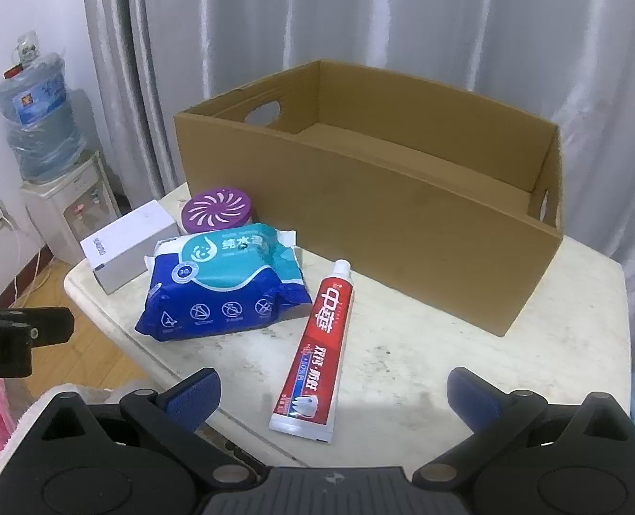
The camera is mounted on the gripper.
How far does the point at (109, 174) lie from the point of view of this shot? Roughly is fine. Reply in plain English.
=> Its depth is about 1.13 m.
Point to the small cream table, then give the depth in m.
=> (457, 357), 0.26 m
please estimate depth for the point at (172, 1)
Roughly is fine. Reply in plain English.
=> Estimated at 0.52 m.
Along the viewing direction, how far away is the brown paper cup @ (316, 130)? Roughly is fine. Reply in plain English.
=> No brown paper cup in view, so I can't say.
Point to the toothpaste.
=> (317, 357)
